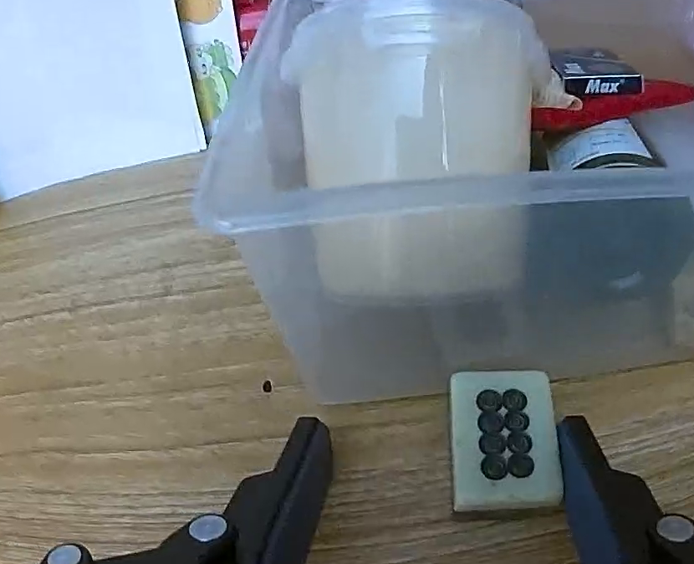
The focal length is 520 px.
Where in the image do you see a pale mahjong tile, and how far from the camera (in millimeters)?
[507,454], 106 millimeters

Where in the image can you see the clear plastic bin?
(361,211)

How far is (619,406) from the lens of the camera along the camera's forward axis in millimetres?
125

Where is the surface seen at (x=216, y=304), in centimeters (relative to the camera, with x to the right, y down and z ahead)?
(-4.3, 0.7, 16.6)

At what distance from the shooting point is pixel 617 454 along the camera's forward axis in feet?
0.380

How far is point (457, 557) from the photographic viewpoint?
10.6 centimetres

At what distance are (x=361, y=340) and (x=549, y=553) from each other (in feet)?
0.223

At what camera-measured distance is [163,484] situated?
0.127 metres

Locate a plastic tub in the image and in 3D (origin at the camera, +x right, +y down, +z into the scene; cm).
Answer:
(415, 94), at (1.3, -3.9, 10.2)

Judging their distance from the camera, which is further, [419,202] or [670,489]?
[670,489]

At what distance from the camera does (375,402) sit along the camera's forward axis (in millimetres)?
136

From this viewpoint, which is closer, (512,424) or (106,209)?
(512,424)

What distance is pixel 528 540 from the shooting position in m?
0.106

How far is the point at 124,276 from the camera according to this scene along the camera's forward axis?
18.0 centimetres

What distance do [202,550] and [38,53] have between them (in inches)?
8.24

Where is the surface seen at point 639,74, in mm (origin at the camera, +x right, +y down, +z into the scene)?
(92, -70, 138)

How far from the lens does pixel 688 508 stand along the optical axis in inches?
3.99

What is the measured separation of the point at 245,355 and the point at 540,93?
0.114 m

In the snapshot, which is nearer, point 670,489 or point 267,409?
point 670,489

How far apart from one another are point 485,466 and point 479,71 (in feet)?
0.284
